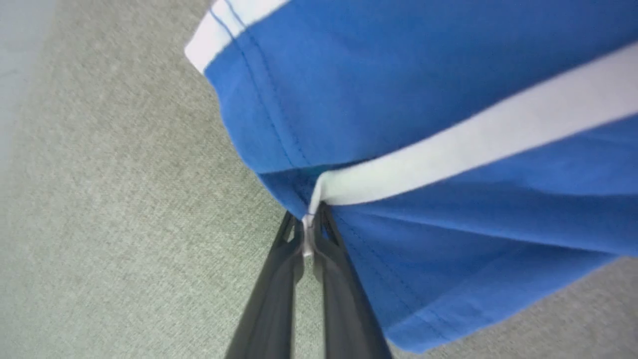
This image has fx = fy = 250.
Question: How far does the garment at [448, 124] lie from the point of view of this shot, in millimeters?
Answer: About 82mm.

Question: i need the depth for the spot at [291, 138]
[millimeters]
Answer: About 91mm.

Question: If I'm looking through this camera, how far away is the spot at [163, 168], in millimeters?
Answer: About 110mm.

